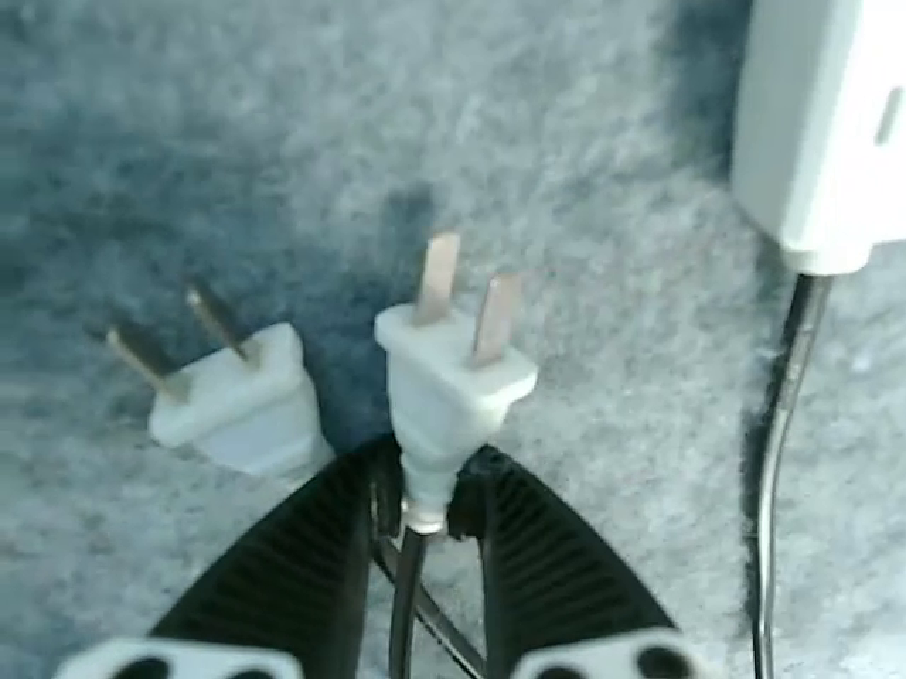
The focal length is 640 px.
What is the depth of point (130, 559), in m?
0.131
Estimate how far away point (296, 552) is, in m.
0.093
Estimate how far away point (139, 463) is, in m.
0.117
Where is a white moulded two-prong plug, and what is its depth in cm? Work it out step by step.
Pixel: (241, 403)
Edge pixels: (149, 428), (302, 357)
Apparent size = √((302 − 149)² + (428 − 357)²) = 169 px
True size ≈ 2.6 cm
Distance = focal length × true size ÷ apparent size = 640 × 2.6 ÷ 169 = 9.8 cm
